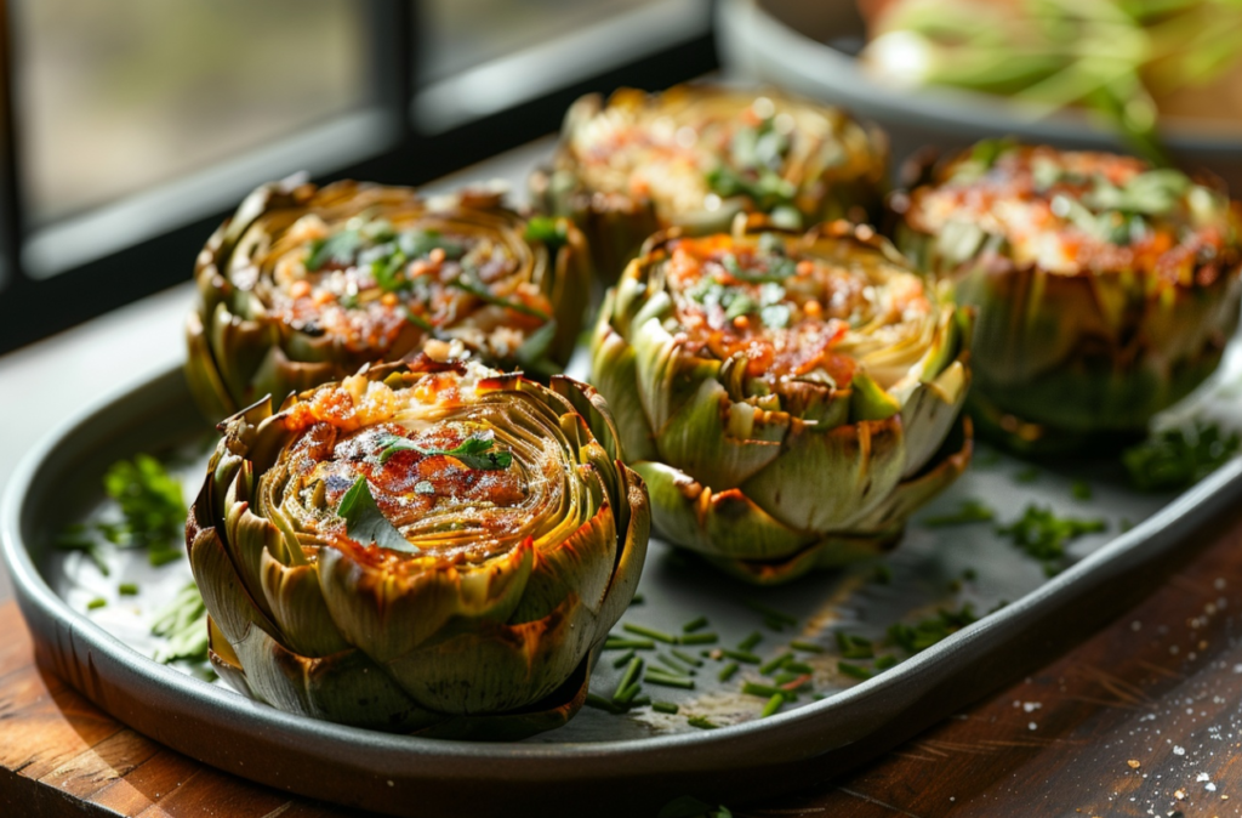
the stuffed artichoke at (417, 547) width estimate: 9.0 cm
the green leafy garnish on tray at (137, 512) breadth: 3.2 cm
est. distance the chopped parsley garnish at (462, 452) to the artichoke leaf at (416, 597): 4.2 cm
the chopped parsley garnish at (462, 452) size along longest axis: 2.7 cm
